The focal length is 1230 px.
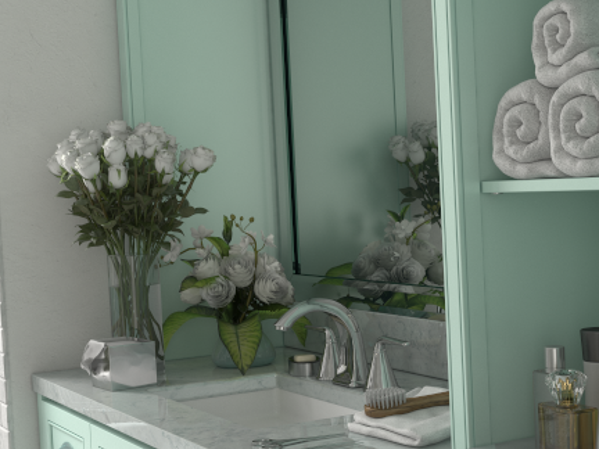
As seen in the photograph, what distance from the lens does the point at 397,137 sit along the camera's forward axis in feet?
9.57

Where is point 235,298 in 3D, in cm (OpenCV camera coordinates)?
(-16, 19, 312)

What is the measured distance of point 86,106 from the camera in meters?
3.27

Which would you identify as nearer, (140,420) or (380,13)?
(140,420)

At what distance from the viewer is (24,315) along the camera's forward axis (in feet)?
10.5

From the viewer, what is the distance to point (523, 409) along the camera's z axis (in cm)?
202

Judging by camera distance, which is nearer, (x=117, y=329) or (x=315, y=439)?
(x=315, y=439)

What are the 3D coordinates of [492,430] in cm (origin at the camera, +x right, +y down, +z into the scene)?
(31, 34, 199)

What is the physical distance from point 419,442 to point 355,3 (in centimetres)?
133

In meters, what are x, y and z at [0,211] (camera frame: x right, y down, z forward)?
(-0.77, -0.03, 3.17)

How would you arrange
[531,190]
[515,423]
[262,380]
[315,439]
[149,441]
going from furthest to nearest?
1. [262,380]
2. [149,441]
3. [315,439]
4. [515,423]
5. [531,190]

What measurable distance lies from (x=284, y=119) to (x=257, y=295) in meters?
0.56

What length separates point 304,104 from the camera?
332 cm

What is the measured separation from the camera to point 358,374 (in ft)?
9.02

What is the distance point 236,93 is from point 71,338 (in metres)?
0.81

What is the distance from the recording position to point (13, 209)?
10.5ft

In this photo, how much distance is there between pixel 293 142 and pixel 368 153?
40 centimetres

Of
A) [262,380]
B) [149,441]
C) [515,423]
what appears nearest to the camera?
[515,423]

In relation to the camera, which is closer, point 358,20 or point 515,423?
point 515,423

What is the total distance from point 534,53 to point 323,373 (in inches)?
47.8

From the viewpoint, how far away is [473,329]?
1.97m

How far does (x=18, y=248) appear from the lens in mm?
3192

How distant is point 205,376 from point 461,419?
3.77ft
